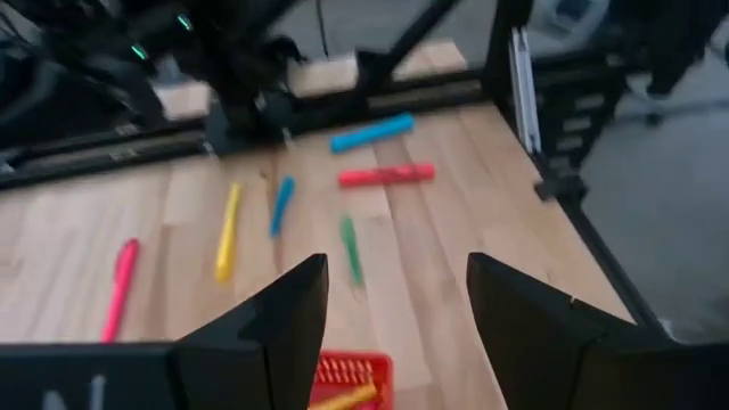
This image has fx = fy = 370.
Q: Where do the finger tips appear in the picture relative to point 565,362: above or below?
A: above
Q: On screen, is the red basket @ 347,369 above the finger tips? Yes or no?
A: no
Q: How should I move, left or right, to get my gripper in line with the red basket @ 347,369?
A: left
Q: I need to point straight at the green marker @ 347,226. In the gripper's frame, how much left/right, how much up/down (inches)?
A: left by 1.3 inches, down by 4.4 inches
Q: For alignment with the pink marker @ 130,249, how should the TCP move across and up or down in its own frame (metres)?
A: left by 0.286 metres, down by 0.135 metres
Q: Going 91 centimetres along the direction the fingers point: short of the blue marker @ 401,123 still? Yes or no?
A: no
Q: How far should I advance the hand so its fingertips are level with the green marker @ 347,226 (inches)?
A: 11.9 inches
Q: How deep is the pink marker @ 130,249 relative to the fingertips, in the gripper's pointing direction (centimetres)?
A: 28.4 centimetres
